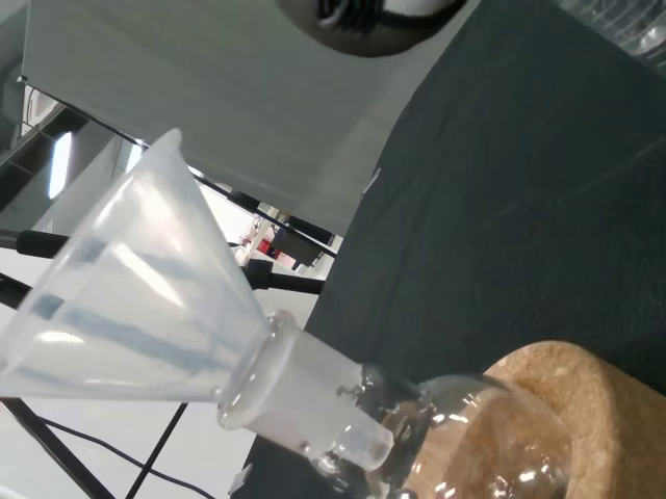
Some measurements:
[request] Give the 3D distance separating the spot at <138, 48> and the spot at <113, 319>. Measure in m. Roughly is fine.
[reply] 1.54 m
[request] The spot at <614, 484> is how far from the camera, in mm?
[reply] 110 mm
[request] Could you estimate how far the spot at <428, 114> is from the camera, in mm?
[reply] 680 mm
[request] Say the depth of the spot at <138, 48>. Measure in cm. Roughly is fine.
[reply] 150 cm
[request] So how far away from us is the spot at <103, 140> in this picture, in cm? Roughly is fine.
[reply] 490 cm
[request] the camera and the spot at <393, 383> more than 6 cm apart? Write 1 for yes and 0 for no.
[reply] 1
